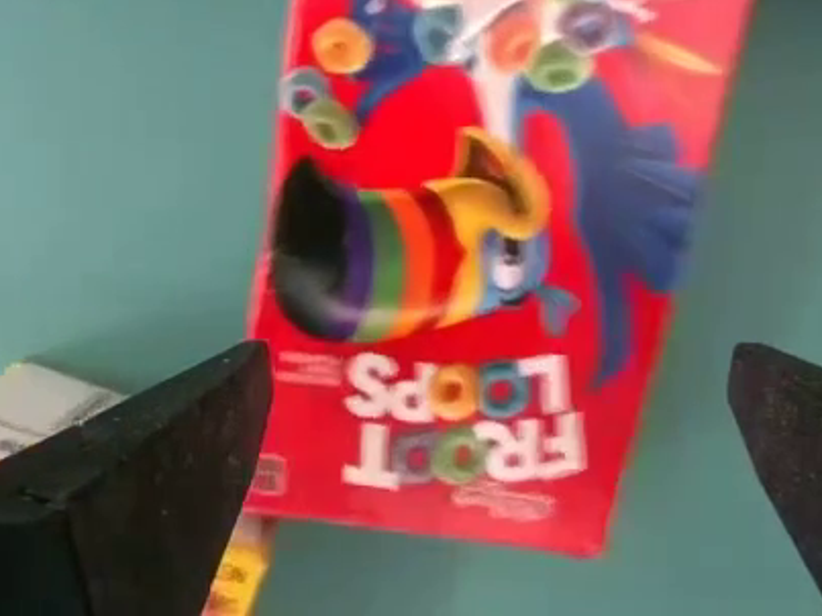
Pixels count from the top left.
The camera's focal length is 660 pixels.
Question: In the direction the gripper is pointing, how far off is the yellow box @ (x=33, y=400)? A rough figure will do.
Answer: 2 centimeters

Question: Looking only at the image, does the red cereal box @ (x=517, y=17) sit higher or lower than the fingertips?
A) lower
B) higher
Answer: B) higher

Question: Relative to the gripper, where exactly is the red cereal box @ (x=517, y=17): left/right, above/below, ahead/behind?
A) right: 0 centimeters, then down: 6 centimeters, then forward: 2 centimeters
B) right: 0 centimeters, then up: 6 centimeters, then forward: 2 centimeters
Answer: B) right: 0 centimeters, then up: 6 centimeters, then forward: 2 centimeters

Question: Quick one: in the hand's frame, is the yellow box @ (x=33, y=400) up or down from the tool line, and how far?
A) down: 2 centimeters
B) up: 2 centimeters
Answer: A) down: 2 centimeters

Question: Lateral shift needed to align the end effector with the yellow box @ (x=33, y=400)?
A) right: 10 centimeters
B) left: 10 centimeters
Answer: B) left: 10 centimeters

